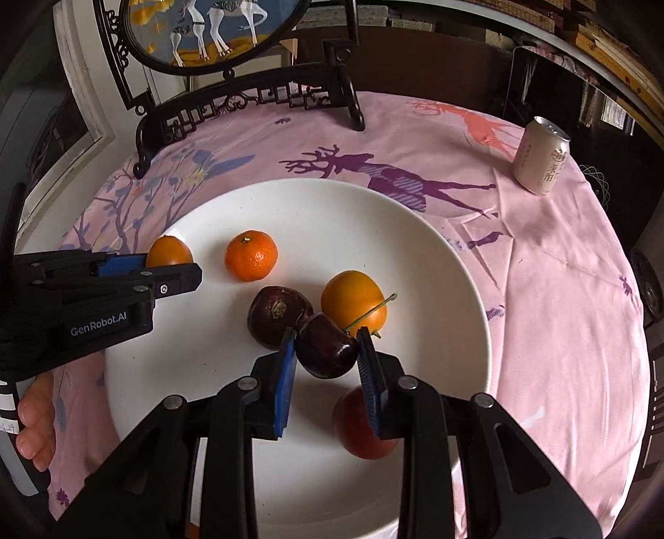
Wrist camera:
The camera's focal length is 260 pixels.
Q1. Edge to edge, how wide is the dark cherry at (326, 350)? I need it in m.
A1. 0.029m

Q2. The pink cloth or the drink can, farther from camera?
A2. the drink can

